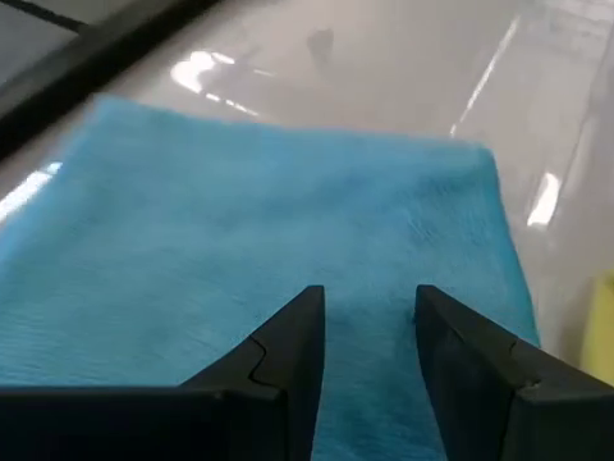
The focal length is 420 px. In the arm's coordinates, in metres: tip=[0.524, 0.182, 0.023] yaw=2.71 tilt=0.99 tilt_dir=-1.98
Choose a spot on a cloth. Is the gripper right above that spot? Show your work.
Cloth: pixel (244, 219)
Where the gripper would land: (373, 325)
Gap right in the image ≈ -0.041 m
Gap up in the image ≈ 0.036 m
Image right, in the arm's axes = (cos(yaw), sin(yaw)) = (cos(2.71), sin(2.71)) = (-0.908, 0.418)
Image up, in the arm's axes = (-sin(yaw), cos(yaw)) = (-0.418, -0.908)
Move = gap right · image right + gap up · image up = -0.041 · (-0.908, 0.418) + 0.036 · (-0.418, -0.908) = (0.022, -0.050) m
Target = tip + move = (0.524, 0.182) + (0.022, -0.050) = (0.546, 0.132) m
Length of the move = √(0.022² + (-0.050)²) = 0.055 m
Lined up (within 0.02 m)? 0.055 ≥ 0.02, so no
